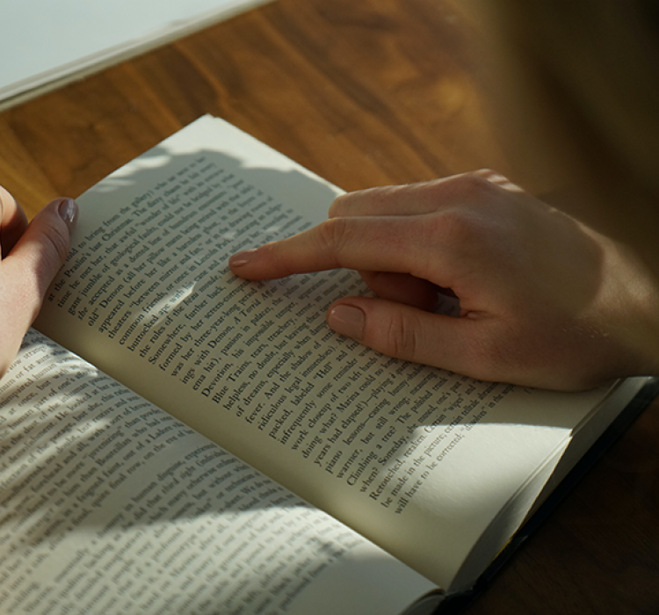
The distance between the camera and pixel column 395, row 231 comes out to 40.1 centimetres.
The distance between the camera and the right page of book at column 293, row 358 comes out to 39.6 centimetres.
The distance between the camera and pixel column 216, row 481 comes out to 35.8 centimetres.
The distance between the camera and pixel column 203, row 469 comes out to 36.1 centimetres.
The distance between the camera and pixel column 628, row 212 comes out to 26.3 centimetres.
